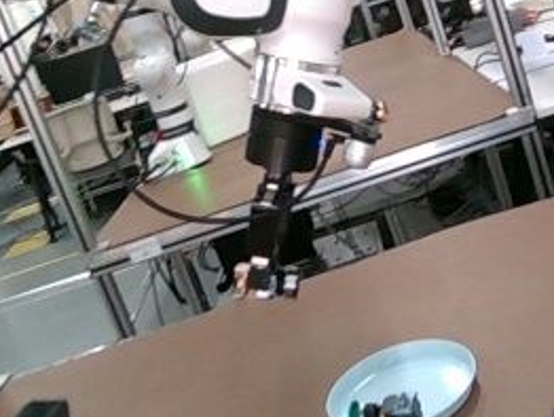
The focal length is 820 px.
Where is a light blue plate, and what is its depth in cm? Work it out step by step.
Position in the image: (432, 367)
Opposite edges: (328, 416), (474, 367)
Span in pixels = √((474 - 328)² + (416 - 367)²) = 154 px
Physical span ≈ 18.2 cm
Depth = focal length × physical span / span in pixels = 820 × 18.2 / 154 = 96.9 cm
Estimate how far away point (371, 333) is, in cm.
115.8
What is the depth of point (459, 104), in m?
2.40
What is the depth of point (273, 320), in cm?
130.2
